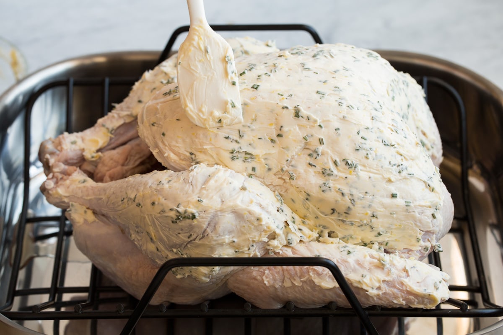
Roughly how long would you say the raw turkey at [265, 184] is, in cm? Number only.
36.0
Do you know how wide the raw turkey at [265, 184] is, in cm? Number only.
23.4
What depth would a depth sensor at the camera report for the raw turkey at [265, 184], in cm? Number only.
73.5
